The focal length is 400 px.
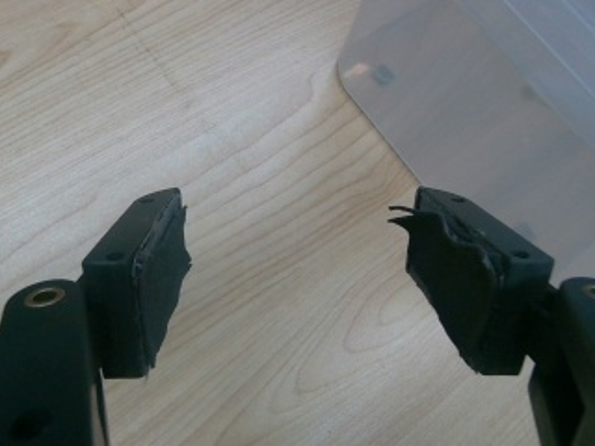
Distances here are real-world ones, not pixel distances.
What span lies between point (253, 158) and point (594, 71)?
5.50 inches

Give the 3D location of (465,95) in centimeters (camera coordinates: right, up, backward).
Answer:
(6.7, 5.1, -16.6)

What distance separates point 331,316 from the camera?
0.643 feet

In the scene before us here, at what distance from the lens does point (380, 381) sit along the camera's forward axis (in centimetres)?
19.2

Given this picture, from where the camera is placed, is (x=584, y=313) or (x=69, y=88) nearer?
(x=584, y=313)

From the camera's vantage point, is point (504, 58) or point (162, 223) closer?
point (162, 223)

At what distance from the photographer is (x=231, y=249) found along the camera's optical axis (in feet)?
0.64

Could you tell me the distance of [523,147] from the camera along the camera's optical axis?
0.522 feet

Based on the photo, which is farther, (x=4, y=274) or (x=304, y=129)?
(x=304, y=129)

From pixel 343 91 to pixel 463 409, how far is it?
6.92 inches

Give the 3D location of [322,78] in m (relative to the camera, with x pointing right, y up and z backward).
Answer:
(0.014, 0.082, -0.231)

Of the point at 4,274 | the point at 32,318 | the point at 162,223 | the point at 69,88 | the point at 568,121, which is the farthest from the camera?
the point at 69,88

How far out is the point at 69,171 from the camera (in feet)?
0.62

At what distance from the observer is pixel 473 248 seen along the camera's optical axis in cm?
8.3

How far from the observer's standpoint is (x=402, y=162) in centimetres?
22.7

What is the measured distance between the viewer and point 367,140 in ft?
0.74

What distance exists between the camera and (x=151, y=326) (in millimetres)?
80

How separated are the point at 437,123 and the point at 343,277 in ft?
0.28

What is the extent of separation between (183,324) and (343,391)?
0.262 ft

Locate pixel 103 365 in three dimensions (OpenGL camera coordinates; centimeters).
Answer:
(-3.8, -2.8, -7.6)

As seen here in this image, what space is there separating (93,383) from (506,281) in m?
0.07

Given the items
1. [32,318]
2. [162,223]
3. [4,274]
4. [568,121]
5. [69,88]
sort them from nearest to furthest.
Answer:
[32,318]
[162,223]
[568,121]
[4,274]
[69,88]

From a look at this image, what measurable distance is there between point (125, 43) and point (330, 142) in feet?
0.41
